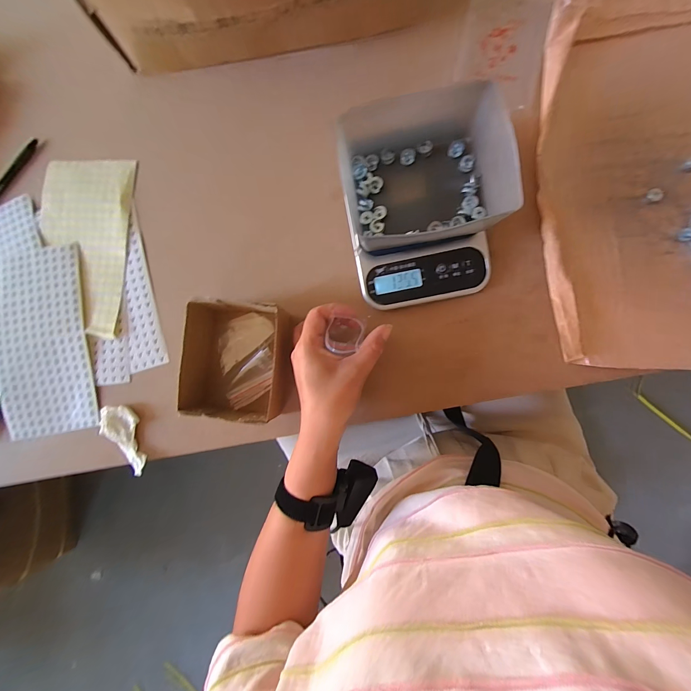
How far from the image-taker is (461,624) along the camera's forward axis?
7.21 inches

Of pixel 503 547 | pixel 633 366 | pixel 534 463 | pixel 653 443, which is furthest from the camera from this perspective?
pixel 653 443

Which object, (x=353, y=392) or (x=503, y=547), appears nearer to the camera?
(x=503, y=547)

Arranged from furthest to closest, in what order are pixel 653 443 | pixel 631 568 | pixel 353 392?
pixel 653 443, pixel 353 392, pixel 631 568

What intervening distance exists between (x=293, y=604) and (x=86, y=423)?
0.343m

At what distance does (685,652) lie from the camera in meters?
0.146

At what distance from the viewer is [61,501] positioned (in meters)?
1.026

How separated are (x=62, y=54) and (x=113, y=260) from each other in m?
0.280

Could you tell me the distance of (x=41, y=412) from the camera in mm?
407

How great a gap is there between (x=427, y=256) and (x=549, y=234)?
5.36 inches

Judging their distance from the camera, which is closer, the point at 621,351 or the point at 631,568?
the point at 631,568

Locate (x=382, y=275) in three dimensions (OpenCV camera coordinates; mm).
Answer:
(43, -81, 368)

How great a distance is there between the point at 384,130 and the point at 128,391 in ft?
1.419

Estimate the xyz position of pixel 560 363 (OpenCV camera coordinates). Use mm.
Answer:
(238, 19, 351)

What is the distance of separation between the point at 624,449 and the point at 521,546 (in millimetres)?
1096

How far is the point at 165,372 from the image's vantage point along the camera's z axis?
40.7cm

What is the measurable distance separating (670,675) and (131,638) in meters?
1.724

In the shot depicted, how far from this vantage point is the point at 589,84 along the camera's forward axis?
369 mm

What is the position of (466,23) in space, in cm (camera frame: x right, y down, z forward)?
(15.0, -40.2, 39.6)

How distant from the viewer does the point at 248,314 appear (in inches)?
15.43

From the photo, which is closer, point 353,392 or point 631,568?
point 631,568

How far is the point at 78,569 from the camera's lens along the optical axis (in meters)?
1.121

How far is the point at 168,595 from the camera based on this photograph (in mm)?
1277
